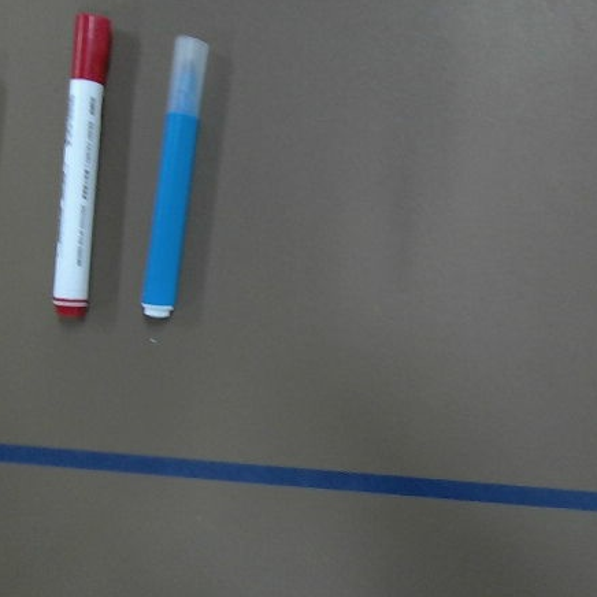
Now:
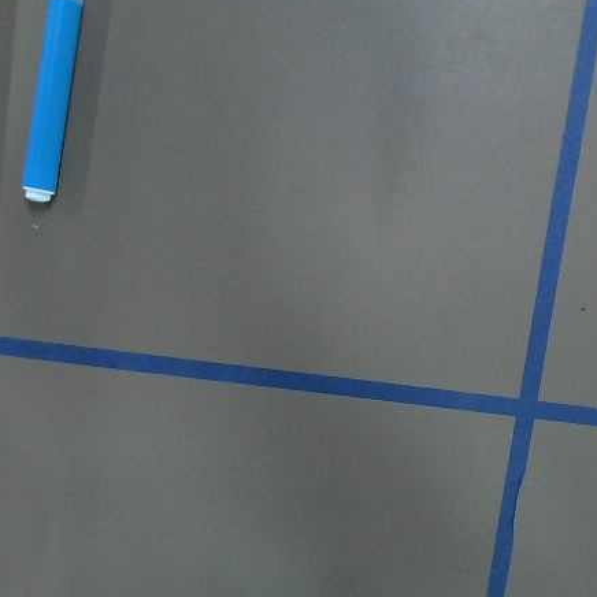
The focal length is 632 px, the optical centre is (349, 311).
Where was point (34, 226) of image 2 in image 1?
[154, 342]
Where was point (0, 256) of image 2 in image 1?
[119, 374]
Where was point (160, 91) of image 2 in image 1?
[276, 199]
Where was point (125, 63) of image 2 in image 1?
[240, 174]
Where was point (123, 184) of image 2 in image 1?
[241, 295]
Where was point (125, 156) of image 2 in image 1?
[242, 267]
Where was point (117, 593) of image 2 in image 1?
out of view
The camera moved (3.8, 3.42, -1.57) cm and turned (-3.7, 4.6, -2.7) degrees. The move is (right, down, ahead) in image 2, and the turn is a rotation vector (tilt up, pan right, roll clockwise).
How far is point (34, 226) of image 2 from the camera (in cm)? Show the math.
Match in image 1: (154, 342)
Lens distortion: small
Corrected for the turn = (154, 342) rotated by (3.7, -4.6, 2.7) degrees = (97, 291)
Parallax in y = 291 − 226 = 65 px
Pixels from centre = 291 − 311 = -20 px
Depth = (focal length × move down − pixels from centre × move ahead) ÷ parallax = (632 × 3.42 − (-20) × (-1.57)) ÷ 65 = (2161.44 − 31.4) ÷ 65 = 2130.04 ÷ 65 = 32.8 cm
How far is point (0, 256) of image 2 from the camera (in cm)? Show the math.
Match in image 1: (119, 374)
Lens distortion: small
Corrected for the turn = (119, 374) rotated by (3.7, -4.6, 2.7) degrees = (59, 322)
Parallax in y = 322 − 256 = 66 px
Pixels from centre = 322 − 311 = 11 px
Depth = (focal length × move down − pixels from centre × move ahead) ÷ parallax = (632 × 3.42 − 11 × (-1.57)) ÷ 66 = (2161.44 − (-17.27)) ÷ 66 = 2178.71 ÷ 66 = 33.0 cm
